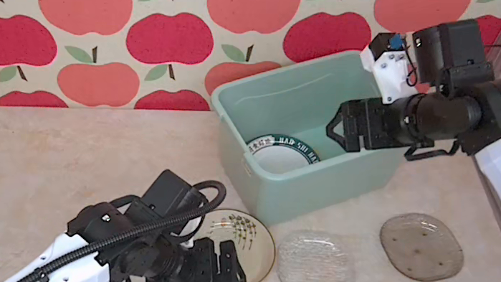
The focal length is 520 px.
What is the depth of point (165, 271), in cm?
63.9
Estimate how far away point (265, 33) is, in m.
1.118
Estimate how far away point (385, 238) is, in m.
1.009
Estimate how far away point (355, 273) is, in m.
0.968
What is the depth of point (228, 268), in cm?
68.0
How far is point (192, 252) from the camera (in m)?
0.694
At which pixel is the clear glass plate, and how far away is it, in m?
(317, 265), 0.988 m
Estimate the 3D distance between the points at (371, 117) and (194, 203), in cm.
24.7
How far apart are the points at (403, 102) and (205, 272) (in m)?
0.323
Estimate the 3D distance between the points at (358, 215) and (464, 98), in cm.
58.7
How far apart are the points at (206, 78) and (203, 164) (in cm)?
21.0
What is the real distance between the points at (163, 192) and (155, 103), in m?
0.662
